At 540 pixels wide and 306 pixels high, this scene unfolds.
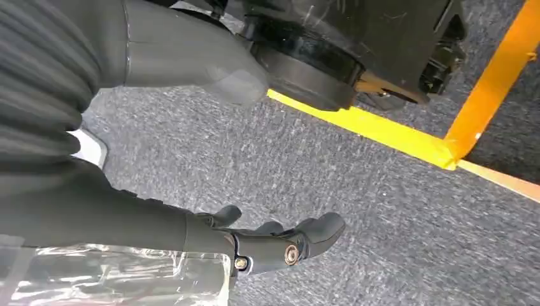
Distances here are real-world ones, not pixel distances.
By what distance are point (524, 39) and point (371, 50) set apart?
0.591 meters

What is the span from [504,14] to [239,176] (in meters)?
0.752

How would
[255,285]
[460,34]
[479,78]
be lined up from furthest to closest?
1. [255,285]
2. [479,78]
3. [460,34]

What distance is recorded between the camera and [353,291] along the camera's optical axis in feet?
2.479

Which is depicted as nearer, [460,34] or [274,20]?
[274,20]

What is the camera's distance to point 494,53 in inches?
22.96

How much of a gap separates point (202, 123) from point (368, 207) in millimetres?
572

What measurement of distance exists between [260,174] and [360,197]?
0.296 m

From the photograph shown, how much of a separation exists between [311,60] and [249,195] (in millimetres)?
705

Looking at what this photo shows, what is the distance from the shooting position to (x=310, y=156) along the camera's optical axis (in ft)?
2.539

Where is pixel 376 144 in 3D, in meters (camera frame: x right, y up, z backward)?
(0.270, 0.027, -0.699)

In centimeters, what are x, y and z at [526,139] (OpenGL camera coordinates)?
(53.6, 3.3, -57.1)

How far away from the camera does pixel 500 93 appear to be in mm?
582

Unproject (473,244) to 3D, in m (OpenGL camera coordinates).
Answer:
(0.470, -0.207, -0.632)

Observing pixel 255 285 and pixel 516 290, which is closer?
pixel 516 290

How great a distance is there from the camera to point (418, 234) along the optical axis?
0.677 metres

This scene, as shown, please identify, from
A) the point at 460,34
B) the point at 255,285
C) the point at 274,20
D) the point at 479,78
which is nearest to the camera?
the point at 274,20

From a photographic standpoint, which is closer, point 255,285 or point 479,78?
point 479,78

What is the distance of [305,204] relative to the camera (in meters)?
0.792

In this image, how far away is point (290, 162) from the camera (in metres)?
0.799

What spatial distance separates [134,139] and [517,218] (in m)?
1.175

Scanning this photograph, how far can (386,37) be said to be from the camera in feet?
0.673

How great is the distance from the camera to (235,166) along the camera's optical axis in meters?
0.876
